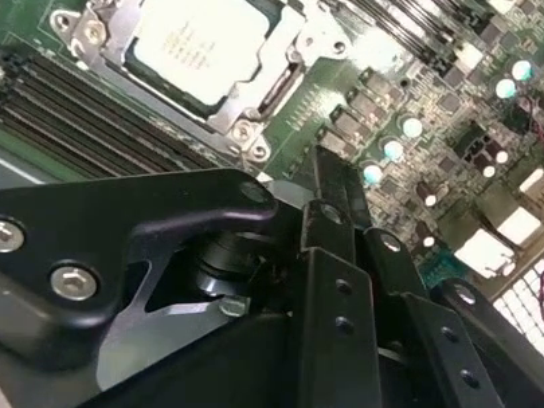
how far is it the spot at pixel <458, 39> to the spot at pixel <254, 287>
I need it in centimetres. 14 centimetres
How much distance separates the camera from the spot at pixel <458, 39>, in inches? 8 inches
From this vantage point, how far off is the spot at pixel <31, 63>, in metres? 0.22 metres
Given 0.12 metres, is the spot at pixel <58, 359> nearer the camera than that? yes
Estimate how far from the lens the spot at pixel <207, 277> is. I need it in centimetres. 11 centimetres
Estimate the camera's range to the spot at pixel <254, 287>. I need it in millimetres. 113 millimetres
